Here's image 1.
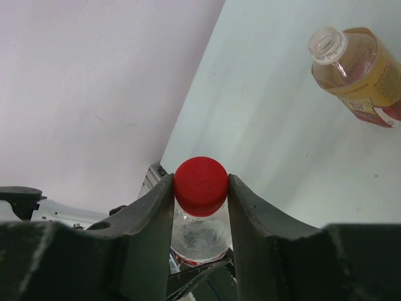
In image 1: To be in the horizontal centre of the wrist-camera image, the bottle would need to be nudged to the left.
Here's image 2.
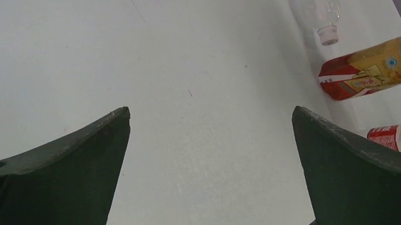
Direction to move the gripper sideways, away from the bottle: left.
